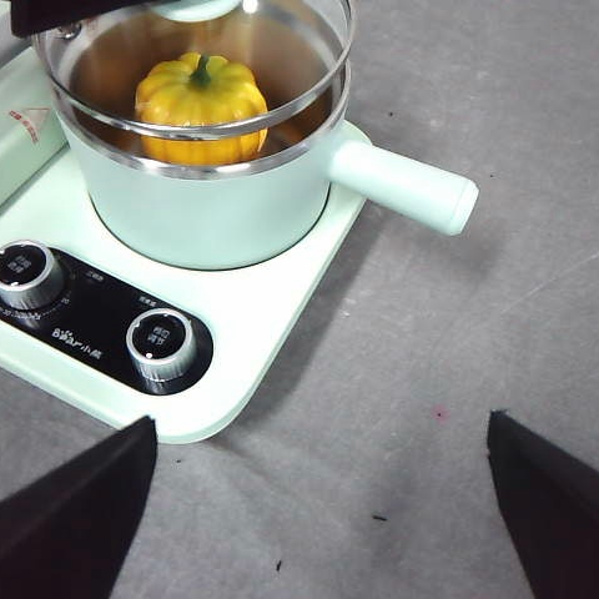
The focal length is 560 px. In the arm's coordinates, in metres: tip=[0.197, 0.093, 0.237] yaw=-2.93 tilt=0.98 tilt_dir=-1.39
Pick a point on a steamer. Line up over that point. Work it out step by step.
Steamer: pixel (210, 199)
Where the gripper would land: (301, 585)
Offset right in the image ≈ -0.052 m
Offset up in the image ≈ 0.152 m
Image right, in the arm's axes = (cos(yaw), sin(yaw)) = (cos(-2.93), sin(-2.93)) = (-0.978, -0.210)
Image up, in the arm's axes = (-sin(yaw), cos(yaw)) = (0.210, -0.978)
Move = offset right × image right + offset up × image up = -0.052 × (-0.978, -0.210) + 0.152 × (0.210, -0.978) = (0.083, -0.138) m
Target = tip + move = (0.197, 0.093) + (0.083, -0.138) = (0.280, -0.045) m
Distance to move = √(0.083² + (-0.138)²) = 0.161 m
Lined up before moving (within 0.02 m)? 0.161 ≥ 0.02, so no
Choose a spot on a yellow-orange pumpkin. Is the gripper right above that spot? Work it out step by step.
Yellow-orange pumpkin: pixel (200, 104)
Where the gripper would land: (301, 585)
Offset right in the image ≈ -0.068 m
Offset up in the image ≈ 0.235 m
Image right, in the arm's axes = (cos(yaw), sin(yaw)) = (cos(-2.93), sin(-2.93)) = (-0.978, -0.210)
Image up, in the arm's axes = (-sin(yaw), cos(yaw)) = (0.210, -0.978)
Move = offset right × image right + offset up × image up = -0.068 × (-0.978, -0.210) + 0.235 × (0.210, -0.978) = (0.116, -0.216) m
Target = tip + move = (0.197, 0.093) + (0.116, -0.216) = (0.313, -0.123) m
Distance to move = √(0.116² + (-0.216)²) = 0.245 m
Lined up (within 0.02 m)? 0.245 ≥ 0.02, so no
